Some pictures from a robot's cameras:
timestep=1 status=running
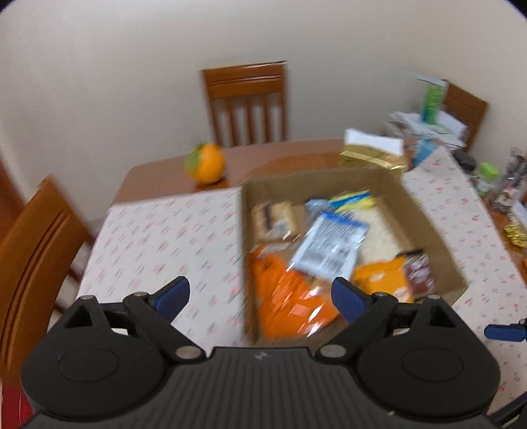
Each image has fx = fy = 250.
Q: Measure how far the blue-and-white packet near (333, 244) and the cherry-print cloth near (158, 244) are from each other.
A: approximately 27.0 centimetres
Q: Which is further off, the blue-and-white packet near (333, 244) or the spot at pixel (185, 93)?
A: the spot at pixel (185, 93)
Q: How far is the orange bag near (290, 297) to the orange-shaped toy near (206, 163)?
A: approximately 30.1 centimetres
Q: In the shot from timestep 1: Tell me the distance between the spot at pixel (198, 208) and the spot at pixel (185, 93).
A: approximately 87.8 centimetres
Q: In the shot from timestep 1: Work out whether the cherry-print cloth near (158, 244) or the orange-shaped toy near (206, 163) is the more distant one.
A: the orange-shaped toy
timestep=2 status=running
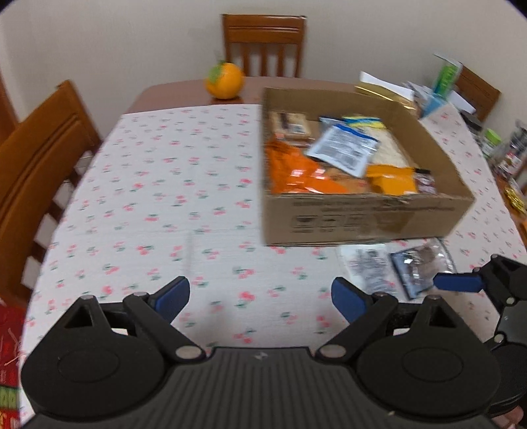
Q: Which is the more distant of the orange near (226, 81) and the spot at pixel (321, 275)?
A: the orange near (226, 81)
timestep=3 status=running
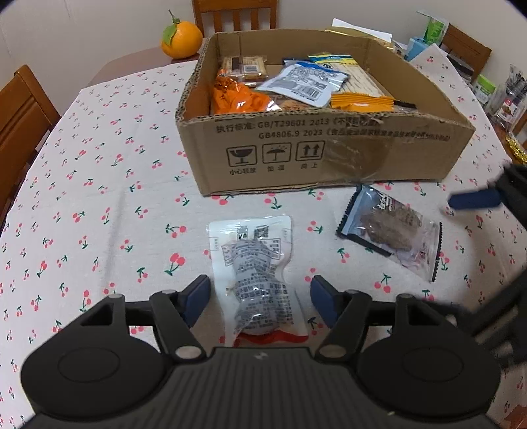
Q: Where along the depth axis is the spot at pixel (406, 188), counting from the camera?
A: approximately 20.4 centimetres
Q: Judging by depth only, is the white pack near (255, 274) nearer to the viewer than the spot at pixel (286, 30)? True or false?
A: true
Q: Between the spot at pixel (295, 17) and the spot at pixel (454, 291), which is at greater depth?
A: the spot at pixel (295, 17)
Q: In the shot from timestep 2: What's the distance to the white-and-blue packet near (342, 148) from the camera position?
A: approximately 29.6 centimetres
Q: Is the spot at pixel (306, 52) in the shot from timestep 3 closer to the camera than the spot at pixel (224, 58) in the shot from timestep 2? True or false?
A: true
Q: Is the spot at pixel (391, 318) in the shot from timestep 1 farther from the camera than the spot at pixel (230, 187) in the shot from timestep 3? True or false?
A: false
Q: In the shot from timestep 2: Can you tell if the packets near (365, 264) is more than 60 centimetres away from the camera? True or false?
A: false
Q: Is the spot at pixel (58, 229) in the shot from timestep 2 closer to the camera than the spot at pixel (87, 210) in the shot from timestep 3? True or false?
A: false
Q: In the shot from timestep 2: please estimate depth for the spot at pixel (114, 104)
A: approximately 113.8 centimetres
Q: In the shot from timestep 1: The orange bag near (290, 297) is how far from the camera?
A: approximately 25.4 centimetres
